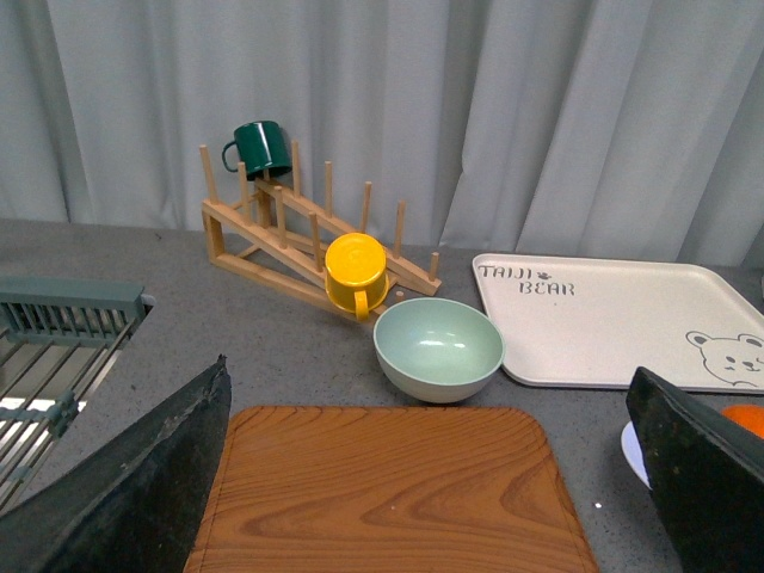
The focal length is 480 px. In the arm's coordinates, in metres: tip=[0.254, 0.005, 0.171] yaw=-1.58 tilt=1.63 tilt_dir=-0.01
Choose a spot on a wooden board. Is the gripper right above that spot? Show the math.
Wooden board: at (389, 496)
Where the gripper would land: below the picture
Error right in the picture ≈ 0.004 m
Error up in the picture ≈ 0.193 m
Picture right, in the arm's axes = (cos(yaw), sin(yaw)) = (cos(-1.58), sin(-1.58)) = (-0.009, -1.000)
Picture up, in the arm's axes = (-sin(yaw), cos(yaw)) = (1.000, -0.009)
Move = error right × picture right + error up × picture up = 0.004 × (-0.009, -1.000) + 0.193 × (1.000, -0.009) = (0.193, -0.006) m
Goal = tip + move = (0.254, 0.005) + (0.193, -0.006) = (0.447, -0.001) m
Length of the move = √(0.193² + (-0.006)²) = 0.193 m
Lined up (within 0.02 m)? 0.193 ≥ 0.02, so no
